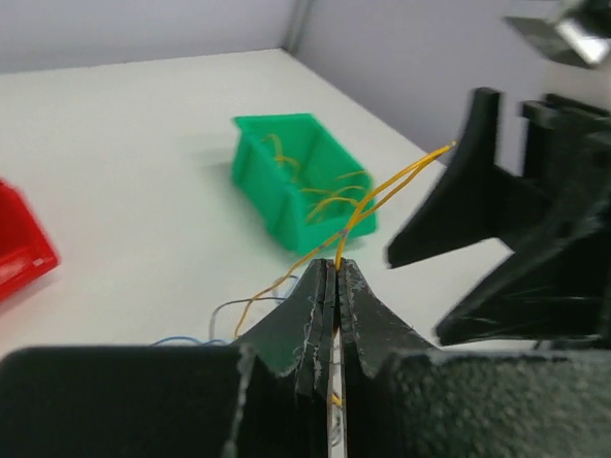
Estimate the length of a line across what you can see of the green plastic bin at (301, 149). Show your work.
True size ≈ 13.6 cm
Opposite edges: (254, 205), (329, 134)
Apparent size = √((329 − 254)² + (205 − 134)²) = 103 px
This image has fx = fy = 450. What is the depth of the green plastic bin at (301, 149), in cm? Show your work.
Distance = focal length × true size / apparent size = 450 × 13.6 / 103 = 59.4 cm
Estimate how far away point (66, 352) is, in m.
0.033
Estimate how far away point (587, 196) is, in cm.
18.8
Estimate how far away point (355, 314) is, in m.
0.094
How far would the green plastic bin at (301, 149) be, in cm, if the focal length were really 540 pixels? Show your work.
Distance = focal length × true size / apparent size = 540 × 13.6 / 103 = 71.3 cm
